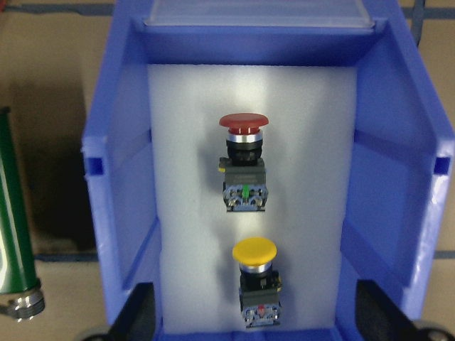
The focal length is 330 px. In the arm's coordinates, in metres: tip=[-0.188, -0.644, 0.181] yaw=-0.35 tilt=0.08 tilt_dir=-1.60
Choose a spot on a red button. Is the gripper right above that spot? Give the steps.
Red button: at (245, 123)
Going straight down, the gripper lands at: (238, 204)
Gap right in the picture ~ 0.005 m
Gap up in the picture ~ 0.075 m
Picture right, in the arm's axes = (cos(yaw), sin(yaw)) = (cos(-0.35), sin(-0.35)) = (0.939, -0.343)
Picture up, in the arm's axes = (-sin(yaw), cos(yaw)) = (0.343, 0.939)
Move = gap right * picture right + gap up * picture up = 0.005 * (0.939, -0.343) + 0.075 * (0.343, 0.939) = (0.030, 0.069) m
Target = tip + move = (-0.188, -0.644) + (0.030, 0.069) = (-0.158, -0.575) m
Distance to move = sqrt(0.030**2 + 0.069**2) = 0.075 m
Lined up (within 0.02 m)? 0.075 >= 0.02, so no
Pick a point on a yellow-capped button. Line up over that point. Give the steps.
Yellow-capped button: at (254, 251)
Going straight down, the gripper lands at: (238, 204)
Gap right in the picture ~ 0.012 m
Gap up in the picture ~ -0.037 m
Picture right, in the arm's axes = (cos(yaw), sin(yaw)) = (cos(-0.35), sin(-0.35)) = (0.939, -0.343)
Picture up, in the arm's axes = (-sin(yaw), cos(yaw)) = (0.343, 0.939)
Move = gap right * picture right + gap up * picture up = 0.012 * (0.939, -0.343) + (-0.037) * (0.343, 0.939) = (-0.001, -0.039) m
Target = tip + move = (-0.188, -0.644) + (-0.001, -0.039) = (-0.189, -0.683) m
Distance to move = sqrt((-0.001)**2 + (-0.039)**2) = 0.039 m
Lined up before moving (within 0.02 m)? 0.039 >= 0.02, so no
